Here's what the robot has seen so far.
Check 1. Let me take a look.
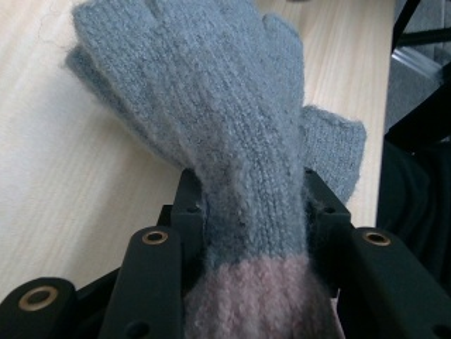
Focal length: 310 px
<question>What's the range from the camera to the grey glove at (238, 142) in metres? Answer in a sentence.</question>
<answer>The camera is separated from the grey glove at (238, 142) by 0.081 m.</answer>
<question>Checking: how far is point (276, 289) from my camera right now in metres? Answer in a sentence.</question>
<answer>The camera is separated from point (276, 289) by 0.072 m.</answer>
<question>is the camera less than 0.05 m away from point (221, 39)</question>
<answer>No</answer>
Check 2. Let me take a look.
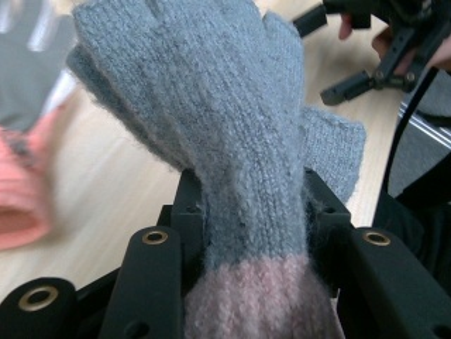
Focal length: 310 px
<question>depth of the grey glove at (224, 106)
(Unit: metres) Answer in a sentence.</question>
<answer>The z-distance from the camera to the grey glove at (224, 106) is 0.082 m.</answer>
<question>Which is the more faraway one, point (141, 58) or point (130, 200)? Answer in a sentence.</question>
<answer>Comparing point (141, 58) with point (130, 200), the object at greater depth is point (130, 200).</answer>
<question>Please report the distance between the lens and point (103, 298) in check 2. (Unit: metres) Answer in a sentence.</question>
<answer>Looking through the camera, point (103, 298) in check 2 is about 0.066 m away.</answer>
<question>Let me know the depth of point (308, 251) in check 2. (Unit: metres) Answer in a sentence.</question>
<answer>The scene depth at point (308, 251) in check 2 is 0.080 m.</answer>
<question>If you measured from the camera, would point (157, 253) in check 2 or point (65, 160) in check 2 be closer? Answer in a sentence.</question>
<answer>Out of point (157, 253) in check 2 and point (65, 160) in check 2, closest to the camera is point (157, 253) in check 2.</answer>
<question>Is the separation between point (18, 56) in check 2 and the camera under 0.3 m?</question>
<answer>Yes</answer>
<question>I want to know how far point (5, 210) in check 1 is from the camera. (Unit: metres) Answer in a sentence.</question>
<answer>The camera sees point (5, 210) in check 1 at a depth of 0.114 m.</answer>
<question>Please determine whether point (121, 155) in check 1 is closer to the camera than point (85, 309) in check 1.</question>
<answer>No</answer>
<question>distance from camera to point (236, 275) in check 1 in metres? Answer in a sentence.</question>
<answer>From the lens, point (236, 275) in check 1 is about 0.074 m away.</answer>
